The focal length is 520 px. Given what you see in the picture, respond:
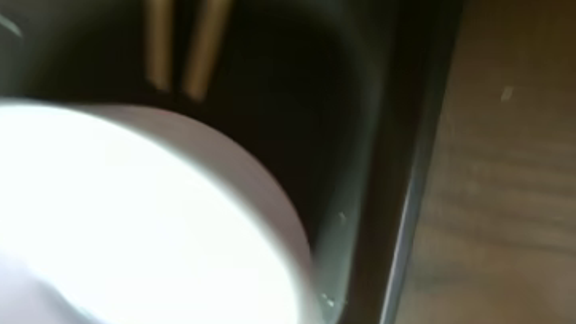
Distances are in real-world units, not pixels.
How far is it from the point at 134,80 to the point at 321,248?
0.254 ft

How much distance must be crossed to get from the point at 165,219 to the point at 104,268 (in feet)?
0.089

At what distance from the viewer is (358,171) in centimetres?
15.9

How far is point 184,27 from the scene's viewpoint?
149 millimetres

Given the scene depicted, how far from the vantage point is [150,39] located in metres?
0.151

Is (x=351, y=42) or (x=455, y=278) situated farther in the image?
(x=455, y=278)

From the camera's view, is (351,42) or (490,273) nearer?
(351,42)

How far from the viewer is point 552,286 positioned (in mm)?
168

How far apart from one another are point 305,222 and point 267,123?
0.034 meters

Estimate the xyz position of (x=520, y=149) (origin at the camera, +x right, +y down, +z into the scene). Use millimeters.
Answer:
(71, -4, 155)

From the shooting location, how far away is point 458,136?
0.155 meters

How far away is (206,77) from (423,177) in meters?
0.072

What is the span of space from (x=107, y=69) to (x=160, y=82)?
0.054 feet

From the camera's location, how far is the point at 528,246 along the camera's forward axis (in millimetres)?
164

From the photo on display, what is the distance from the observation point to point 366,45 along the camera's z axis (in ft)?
0.487

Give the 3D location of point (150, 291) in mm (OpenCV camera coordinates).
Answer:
(-44, 42, 166)

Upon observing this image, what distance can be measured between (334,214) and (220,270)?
0.131ft

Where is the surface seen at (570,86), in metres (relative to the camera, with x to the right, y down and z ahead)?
(0.082, -0.022, 0.149)

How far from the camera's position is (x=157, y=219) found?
0.518 ft

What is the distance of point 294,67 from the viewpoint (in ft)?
0.497
